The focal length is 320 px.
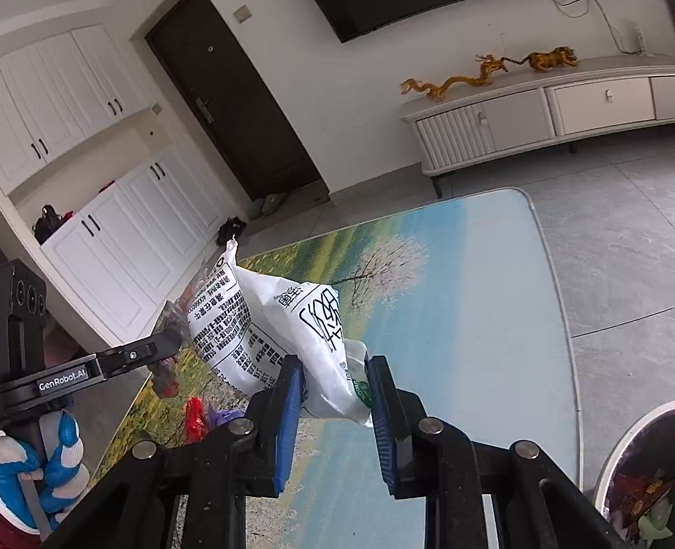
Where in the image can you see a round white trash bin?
(620, 451)

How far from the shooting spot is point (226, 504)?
51 millimetres

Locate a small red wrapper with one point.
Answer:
(196,418)

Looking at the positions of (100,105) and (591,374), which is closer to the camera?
(591,374)

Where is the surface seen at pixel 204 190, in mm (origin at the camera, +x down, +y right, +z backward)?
(-707, -1107, -2459)

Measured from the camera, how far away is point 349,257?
439 mm

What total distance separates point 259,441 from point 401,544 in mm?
159

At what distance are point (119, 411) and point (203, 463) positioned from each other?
6.470ft

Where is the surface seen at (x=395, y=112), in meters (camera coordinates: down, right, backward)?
(-0.801, 0.284, -1.429)

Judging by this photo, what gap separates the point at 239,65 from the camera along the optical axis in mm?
1948

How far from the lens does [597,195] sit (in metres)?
0.882

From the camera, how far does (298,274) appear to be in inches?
18.66

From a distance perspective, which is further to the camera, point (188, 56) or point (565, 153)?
point (188, 56)

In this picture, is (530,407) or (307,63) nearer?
(530,407)

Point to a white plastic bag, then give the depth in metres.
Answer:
(297,337), 0.116 metres

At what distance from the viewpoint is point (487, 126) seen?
3.673 ft

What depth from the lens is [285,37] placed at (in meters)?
1.283

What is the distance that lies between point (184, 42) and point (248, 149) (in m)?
1.134

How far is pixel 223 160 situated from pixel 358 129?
1.462 m

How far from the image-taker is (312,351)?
115 millimetres
